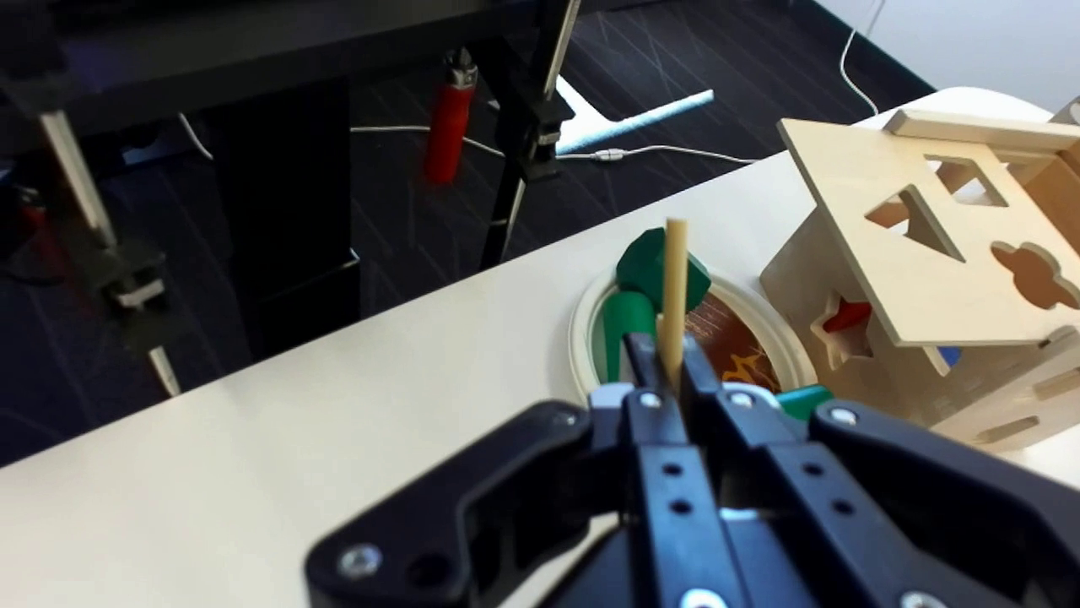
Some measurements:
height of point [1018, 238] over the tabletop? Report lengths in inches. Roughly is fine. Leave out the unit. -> 5
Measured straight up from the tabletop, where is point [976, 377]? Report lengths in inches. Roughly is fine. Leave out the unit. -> 3
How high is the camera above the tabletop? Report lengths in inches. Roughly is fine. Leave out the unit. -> 11
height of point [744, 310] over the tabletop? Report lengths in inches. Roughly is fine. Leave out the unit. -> 0
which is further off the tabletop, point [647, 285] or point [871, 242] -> point [871, 242]
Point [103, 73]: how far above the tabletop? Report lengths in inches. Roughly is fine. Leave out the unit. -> 6
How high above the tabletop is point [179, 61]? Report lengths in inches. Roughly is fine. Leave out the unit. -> 6
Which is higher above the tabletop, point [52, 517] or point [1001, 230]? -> point [1001, 230]
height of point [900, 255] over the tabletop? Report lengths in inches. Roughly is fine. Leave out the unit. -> 5
